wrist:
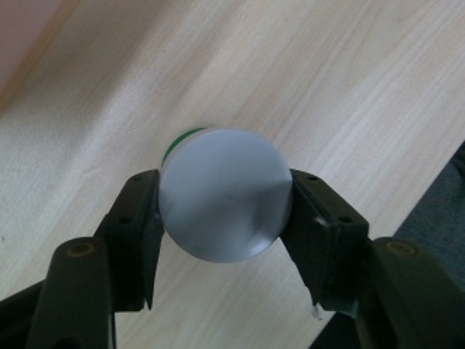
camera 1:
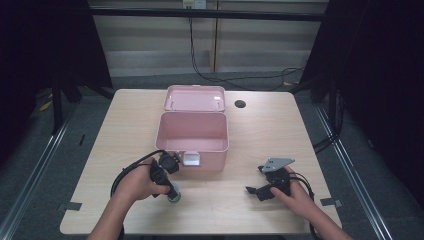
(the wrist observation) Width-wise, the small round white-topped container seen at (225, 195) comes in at 39mm.
